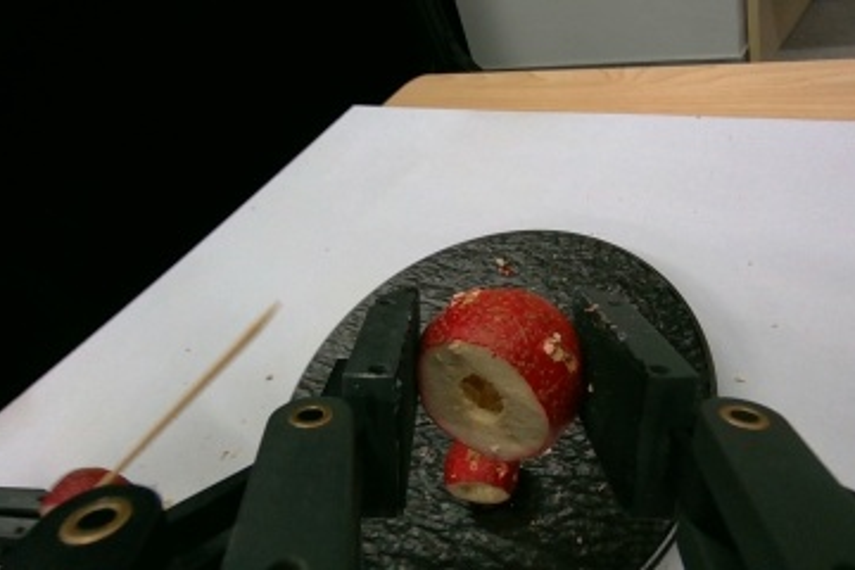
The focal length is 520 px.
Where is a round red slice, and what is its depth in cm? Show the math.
Pixel: (497, 369)
Edges: (501, 288), (501, 459)
Size in pixels = 459 − 288 = 171 px
Physical size ≈ 3.1 cm
Depth = focal length × physical size / size in pixels = 520 × 3.1 / 171 = 9.4 cm
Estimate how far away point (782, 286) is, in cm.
23.0
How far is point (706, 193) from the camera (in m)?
0.285
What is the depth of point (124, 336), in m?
0.465
